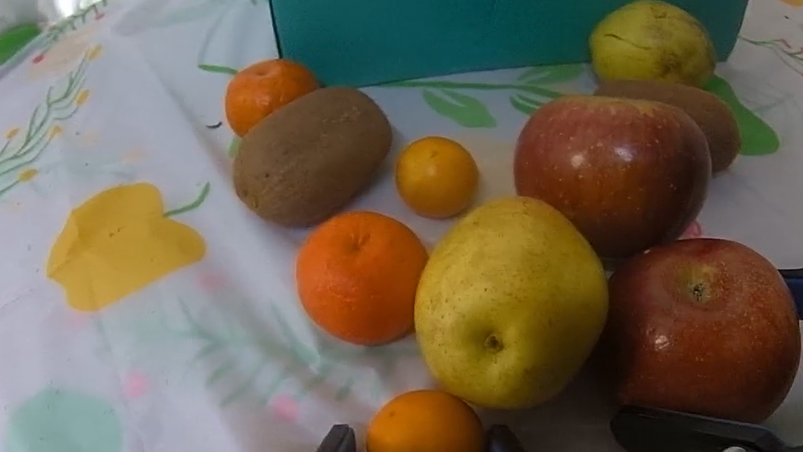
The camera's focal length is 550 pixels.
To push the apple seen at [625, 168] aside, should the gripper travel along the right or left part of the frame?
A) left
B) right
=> B
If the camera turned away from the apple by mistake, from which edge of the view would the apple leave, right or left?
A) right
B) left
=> A
